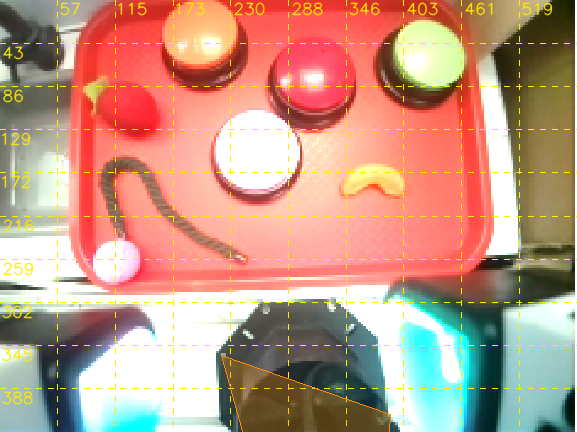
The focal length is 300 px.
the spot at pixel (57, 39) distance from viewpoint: 29.1 cm.
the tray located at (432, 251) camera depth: 29.4 cm.
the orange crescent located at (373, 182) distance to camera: 28.5 cm.
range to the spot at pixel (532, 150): 28.4 cm.
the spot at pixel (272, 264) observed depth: 29.0 cm.
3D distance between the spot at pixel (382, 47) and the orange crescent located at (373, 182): 14.2 cm.
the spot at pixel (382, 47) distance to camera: 29.4 cm.
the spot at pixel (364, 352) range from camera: 26.1 cm.
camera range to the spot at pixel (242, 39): 28.3 cm.
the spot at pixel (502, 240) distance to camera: 29.8 cm.
